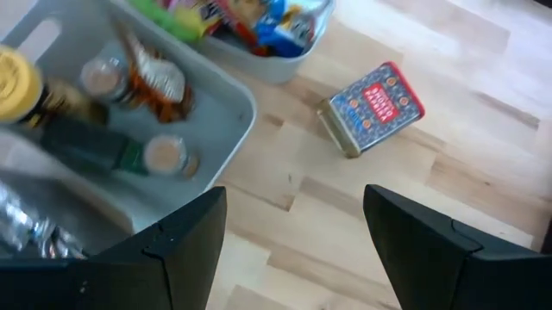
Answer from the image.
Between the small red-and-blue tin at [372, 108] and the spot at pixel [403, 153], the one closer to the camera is the small red-and-blue tin at [372, 108].
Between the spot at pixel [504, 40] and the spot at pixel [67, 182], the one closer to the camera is the spot at pixel [67, 182].
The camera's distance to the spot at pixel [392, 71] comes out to 27.8 centimetres.
